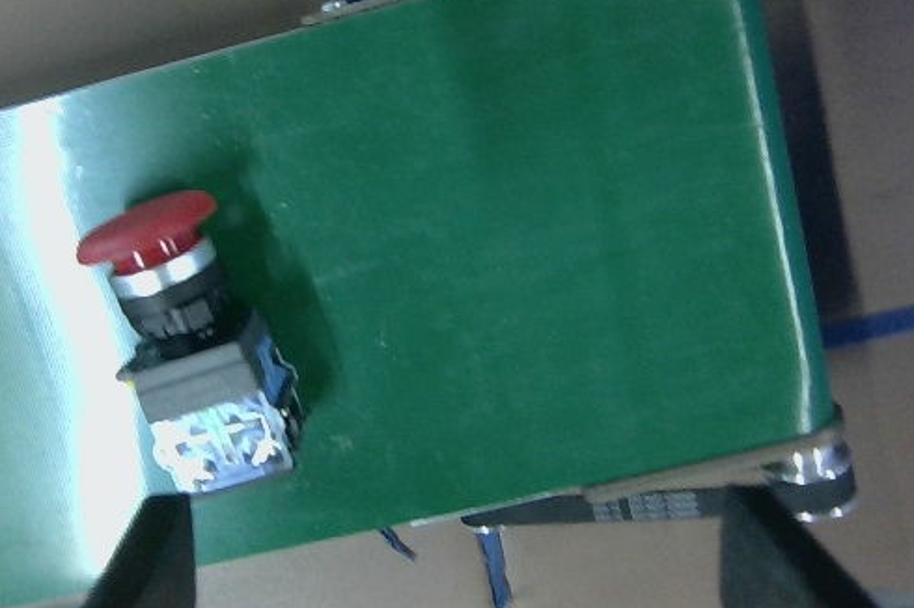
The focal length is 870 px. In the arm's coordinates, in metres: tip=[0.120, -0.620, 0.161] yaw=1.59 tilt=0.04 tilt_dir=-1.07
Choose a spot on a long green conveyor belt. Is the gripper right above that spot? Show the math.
Long green conveyor belt: pixel (506, 222)
Where the gripper would land: (440, 349)
Gap right in the picture ≈ 0.019 m
Gap up in the picture ≈ 0.039 m
Picture right, in the arm's axes = (cos(yaw), sin(yaw)) = (cos(1.59), sin(1.59)) = (-0.019, 1.000)
Picture up, in the arm's axes = (-sin(yaw), cos(yaw)) = (-1.000, -0.019)
Move = gap right × picture right + gap up × picture up = 0.019 × (-0.019, 1.000) + 0.039 × (-1.000, -0.019) = (-0.039, 0.018) m
Goal = tip + move = (0.120, -0.620) + (-0.039, 0.018) = (0.081, -0.602) m
Length of the move = √((-0.039)² + 0.018²) = 0.043 m
Lined up (within 0.02 m)? 0.043 ≥ 0.02, so no
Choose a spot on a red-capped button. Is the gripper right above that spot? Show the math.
Red-capped button: pixel (153, 232)
Where the gripper would land: (440, 349)
Gap right in the picture ≈ -0.076 m
Gap up in the picture ≈ 0.040 m
Picture right, in the arm's axes = (cos(yaw), sin(yaw)) = (cos(1.59), sin(1.59)) = (-0.019, 1.000)
Picture up, in the arm's axes = (-sin(yaw), cos(yaw)) = (-1.000, -0.019)
Move = gap right × picture right + gap up × picture up = -0.076 × (-0.019, 1.000) + 0.040 × (-1.000, -0.019) = (-0.039, -0.077) m
Goal = tip + move = (0.120, -0.620) + (-0.039, -0.077) = (0.081, -0.697) m
Length of the move = √((-0.039)² + (-0.077)²) = 0.086 m
Lined up (within 0.02 m)? 0.086 ≥ 0.02, so no
